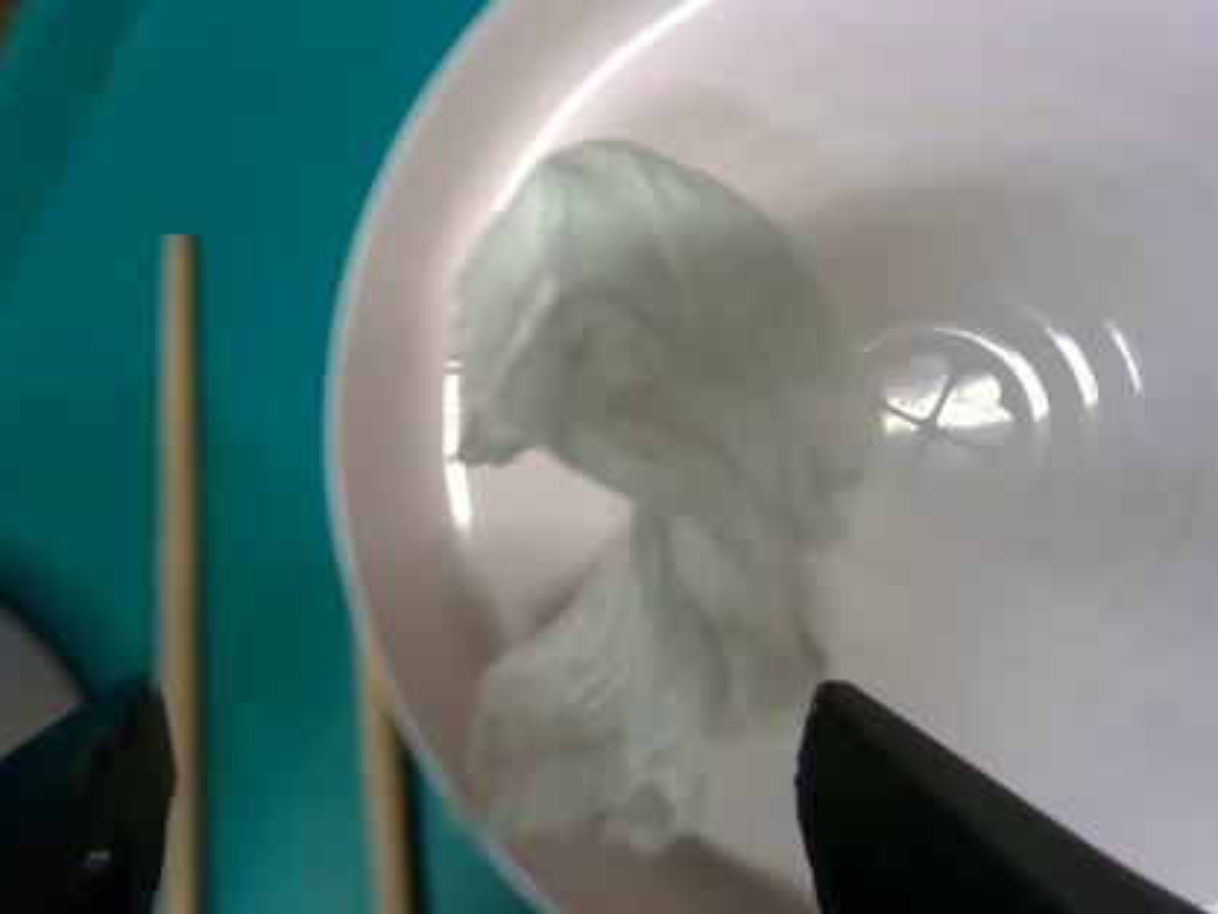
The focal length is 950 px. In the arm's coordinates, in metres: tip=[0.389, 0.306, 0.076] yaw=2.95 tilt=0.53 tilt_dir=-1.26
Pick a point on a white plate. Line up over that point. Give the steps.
White plate: at (1102, 300)
Where the gripper would land: (591, 599)
Offset right in the image ≈ 0.078 m
Offset up in the image ≈ 0.050 m
Image right, in the arm's axes = (cos(yaw), sin(yaw)) = (cos(2.95), sin(2.95)) = (-0.982, 0.190)
Image up, in the arm's axes = (-sin(yaw), cos(yaw)) = (-0.190, -0.982)
Move = offset right × image right + offset up × image up = 0.078 × (-0.982, 0.190) + 0.050 × (-0.190, -0.982) = (-0.086, -0.034) m
New position = tip + move = (0.389, 0.306) + (-0.086, -0.034) = (0.303, 0.272) m
Distance to move = √((-0.086)² + (-0.034)²) = 0.092 m
Already lined up (within 0.02 m)? 0.092 ≥ 0.02, so no
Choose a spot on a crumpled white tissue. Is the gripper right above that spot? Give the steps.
Crumpled white tissue: at (651, 446)
Where the gripper would land: (591, 599)
Offset right in the image ≈ 0.010 m
Offset up in the image ≈ 0.026 m
Image right, in the arm's axes = (cos(yaw), sin(yaw)) = (cos(2.95), sin(2.95)) = (-0.982, 0.190)
Image up, in the arm's axes = (-sin(yaw), cos(yaw)) = (-0.190, -0.982)
Move = offset right × image right + offset up × image up = 0.010 × (-0.982, 0.190) + 0.026 × (-0.190, -0.982) = (-0.015, -0.024) m
New position = tip + move = (0.389, 0.306) + (-0.015, -0.024) = (0.374, 0.282) m
Distance to move = √((-0.015)² + (-0.024)²) = 0.028 m
Lined up (within 0.02 m)? 0.028 ≥ 0.02, so no
